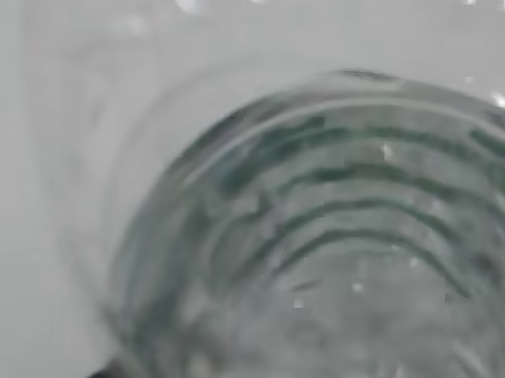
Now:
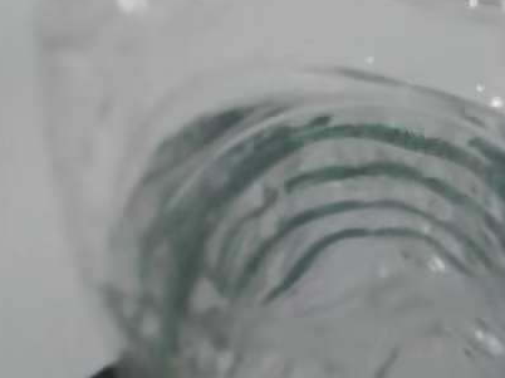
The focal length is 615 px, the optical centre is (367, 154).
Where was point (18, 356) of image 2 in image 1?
out of view
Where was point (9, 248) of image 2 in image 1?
out of view
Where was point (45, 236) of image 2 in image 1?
out of view
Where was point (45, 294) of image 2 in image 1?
out of view
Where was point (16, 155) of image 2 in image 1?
out of view
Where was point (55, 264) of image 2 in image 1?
out of view
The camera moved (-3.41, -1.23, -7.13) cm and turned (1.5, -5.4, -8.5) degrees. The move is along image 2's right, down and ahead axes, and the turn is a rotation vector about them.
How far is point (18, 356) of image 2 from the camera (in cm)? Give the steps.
Same point in image 1: out of view, so can't triangulate
Depth by eye ≈ 21.2 cm
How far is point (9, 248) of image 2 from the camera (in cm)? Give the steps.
Same point in image 1: out of view, so can't triangulate
Depth by eye ≈ 25.1 cm
